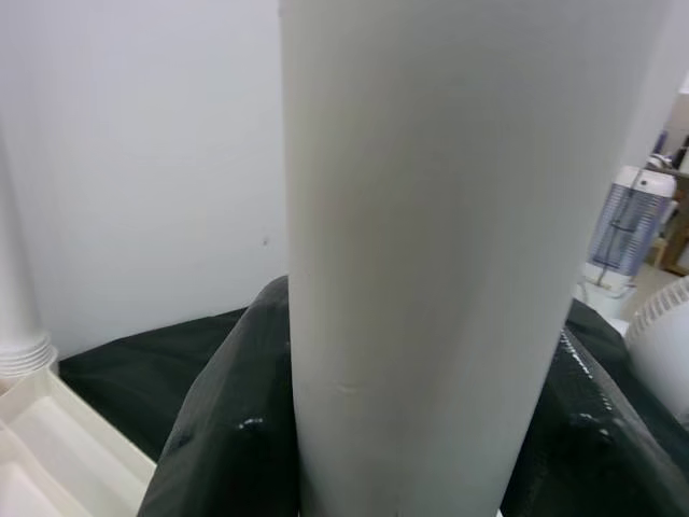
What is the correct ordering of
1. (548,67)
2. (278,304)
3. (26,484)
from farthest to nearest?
(26,484) > (278,304) > (548,67)

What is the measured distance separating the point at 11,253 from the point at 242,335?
38.2 centimetres

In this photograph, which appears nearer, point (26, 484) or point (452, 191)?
point (452, 191)

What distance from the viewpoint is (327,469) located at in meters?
0.06

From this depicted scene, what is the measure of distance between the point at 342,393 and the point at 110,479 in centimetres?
38.5

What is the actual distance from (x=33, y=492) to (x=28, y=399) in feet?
0.27

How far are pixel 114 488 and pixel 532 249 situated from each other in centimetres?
40.0

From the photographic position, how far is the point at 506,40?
0.04 metres

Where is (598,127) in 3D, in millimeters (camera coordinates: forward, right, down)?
(48, 28, -14)

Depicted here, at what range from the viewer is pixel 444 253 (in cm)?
5.4

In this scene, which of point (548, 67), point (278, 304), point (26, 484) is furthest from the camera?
point (26, 484)

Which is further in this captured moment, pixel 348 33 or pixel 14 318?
pixel 14 318

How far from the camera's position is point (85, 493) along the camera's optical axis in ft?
1.11

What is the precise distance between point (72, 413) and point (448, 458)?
447mm

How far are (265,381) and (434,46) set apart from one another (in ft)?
0.15

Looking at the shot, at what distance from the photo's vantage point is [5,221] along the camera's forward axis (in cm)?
34.5

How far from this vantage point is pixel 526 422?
5.9 cm

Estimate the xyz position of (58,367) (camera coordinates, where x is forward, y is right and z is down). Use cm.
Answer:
(43.1, -28.7, 11.0)

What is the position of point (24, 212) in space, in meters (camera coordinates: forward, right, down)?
(0.373, -0.278, -0.038)

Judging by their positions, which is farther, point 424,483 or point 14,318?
point 14,318

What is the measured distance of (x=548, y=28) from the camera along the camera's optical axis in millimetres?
43

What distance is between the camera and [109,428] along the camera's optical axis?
1.306ft

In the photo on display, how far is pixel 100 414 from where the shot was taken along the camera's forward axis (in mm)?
424
